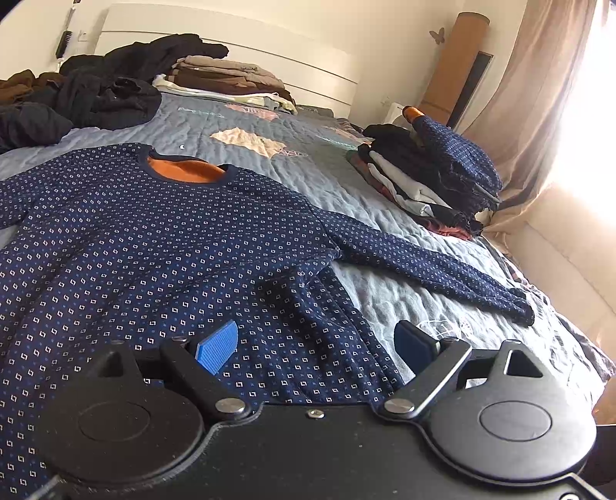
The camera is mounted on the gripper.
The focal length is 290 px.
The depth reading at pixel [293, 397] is 20.1 cm.
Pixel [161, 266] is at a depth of 25.5 cm.
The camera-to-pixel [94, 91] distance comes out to 46.6 cm.
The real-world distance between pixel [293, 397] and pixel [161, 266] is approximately 17.4 cm.
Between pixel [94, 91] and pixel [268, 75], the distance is 100.9 cm.
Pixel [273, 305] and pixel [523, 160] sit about 149.6 cm from each other.
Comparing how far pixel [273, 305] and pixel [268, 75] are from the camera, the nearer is pixel [273, 305].
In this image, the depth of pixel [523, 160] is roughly 113.0 cm.
